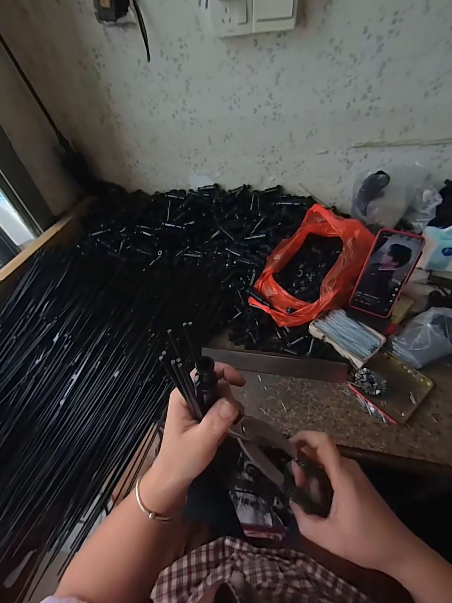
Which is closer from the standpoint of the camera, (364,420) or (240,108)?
(364,420)

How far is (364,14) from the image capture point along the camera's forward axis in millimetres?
514

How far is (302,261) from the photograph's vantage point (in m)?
0.622

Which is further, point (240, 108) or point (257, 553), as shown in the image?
point (240, 108)

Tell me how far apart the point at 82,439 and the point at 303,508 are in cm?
37.6

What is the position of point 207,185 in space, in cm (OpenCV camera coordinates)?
(-6.0, -37.5, 82.5)

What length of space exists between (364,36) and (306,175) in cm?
28.7

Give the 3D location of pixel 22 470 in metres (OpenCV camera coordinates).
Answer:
(-0.329, 0.273, 0.407)

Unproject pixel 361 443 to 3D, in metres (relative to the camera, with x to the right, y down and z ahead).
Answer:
(0.222, 0.233, 0.427)

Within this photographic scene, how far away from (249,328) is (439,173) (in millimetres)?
655

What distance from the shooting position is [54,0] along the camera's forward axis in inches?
22.56

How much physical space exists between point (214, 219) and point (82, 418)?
0.602 meters

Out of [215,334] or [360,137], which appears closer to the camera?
[215,334]

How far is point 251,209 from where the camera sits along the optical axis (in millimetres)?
764

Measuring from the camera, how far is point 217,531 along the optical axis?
49.6 cm

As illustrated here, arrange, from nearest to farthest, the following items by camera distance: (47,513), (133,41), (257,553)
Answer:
(47,513) < (257,553) < (133,41)

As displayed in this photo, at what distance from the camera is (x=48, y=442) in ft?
1.422

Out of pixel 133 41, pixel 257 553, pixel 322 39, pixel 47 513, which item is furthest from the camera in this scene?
pixel 133 41

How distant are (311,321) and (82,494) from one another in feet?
1.679

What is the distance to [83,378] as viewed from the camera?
0.501 metres

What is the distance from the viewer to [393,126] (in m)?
0.636

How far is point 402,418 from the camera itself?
44.7 centimetres

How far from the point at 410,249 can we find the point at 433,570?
442 millimetres
